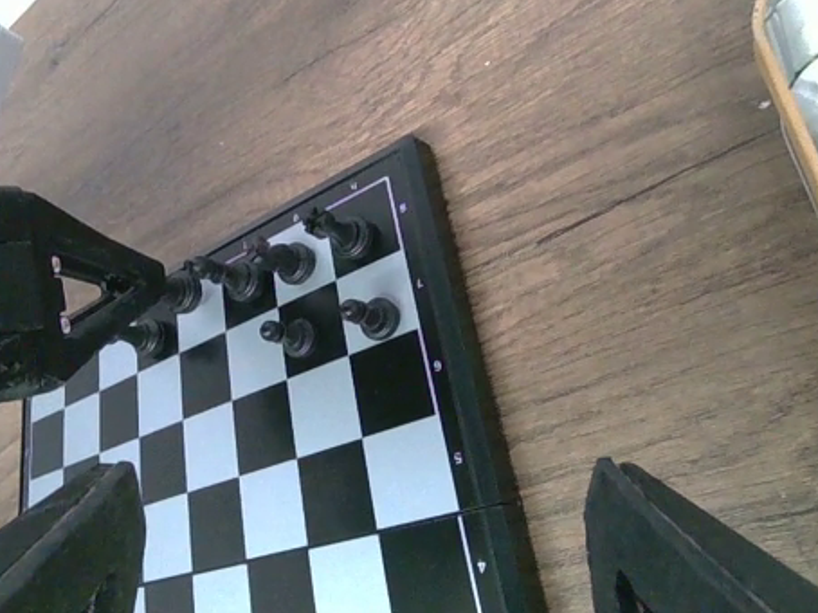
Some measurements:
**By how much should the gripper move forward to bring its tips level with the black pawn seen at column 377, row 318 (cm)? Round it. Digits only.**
15

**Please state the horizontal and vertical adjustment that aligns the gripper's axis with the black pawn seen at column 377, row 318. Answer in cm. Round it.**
right by 1; down by 6

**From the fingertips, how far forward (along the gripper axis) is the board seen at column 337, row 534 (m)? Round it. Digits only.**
0.11

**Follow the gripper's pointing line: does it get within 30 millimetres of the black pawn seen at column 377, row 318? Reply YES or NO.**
NO

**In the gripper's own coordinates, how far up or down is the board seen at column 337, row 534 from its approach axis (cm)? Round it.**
down by 12

